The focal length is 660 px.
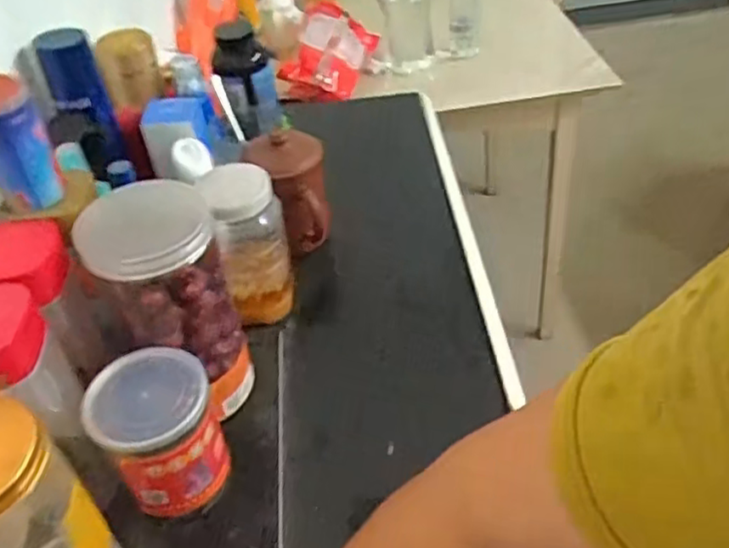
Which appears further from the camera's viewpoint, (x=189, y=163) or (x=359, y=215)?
(x=359, y=215)

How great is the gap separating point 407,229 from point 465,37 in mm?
507

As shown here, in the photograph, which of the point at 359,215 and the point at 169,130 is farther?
the point at 359,215

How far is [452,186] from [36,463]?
23.07 inches

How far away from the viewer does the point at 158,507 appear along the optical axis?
0.500m

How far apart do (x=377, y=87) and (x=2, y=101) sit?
3.483ft

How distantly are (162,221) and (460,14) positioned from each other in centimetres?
104.8

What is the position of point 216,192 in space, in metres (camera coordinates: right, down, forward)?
(-0.145, -0.079, 0.648)

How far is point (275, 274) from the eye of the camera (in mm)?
671

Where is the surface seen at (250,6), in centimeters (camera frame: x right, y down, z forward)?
(-25.6, -59.8, 148.3)

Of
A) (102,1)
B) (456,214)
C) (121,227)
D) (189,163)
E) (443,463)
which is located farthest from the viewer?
(102,1)

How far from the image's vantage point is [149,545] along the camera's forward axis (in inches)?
20.58

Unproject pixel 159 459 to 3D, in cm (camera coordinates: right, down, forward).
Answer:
(-14.7, 13.3, 47.4)

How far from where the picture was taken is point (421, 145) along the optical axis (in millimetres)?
1094

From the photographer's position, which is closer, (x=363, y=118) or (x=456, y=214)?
(x=456, y=214)

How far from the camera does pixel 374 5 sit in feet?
5.997

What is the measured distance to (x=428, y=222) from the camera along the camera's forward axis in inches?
47.98

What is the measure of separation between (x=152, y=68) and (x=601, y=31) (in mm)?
2098

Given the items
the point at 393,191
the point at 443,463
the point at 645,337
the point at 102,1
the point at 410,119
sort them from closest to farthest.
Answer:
the point at 645,337 → the point at 443,463 → the point at 410,119 → the point at 393,191 → the point at 102,1

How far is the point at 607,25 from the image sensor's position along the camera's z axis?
2.476 m

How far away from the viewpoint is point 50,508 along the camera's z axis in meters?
0.524

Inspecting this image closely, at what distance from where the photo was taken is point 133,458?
0.467 m

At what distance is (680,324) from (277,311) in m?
0.491
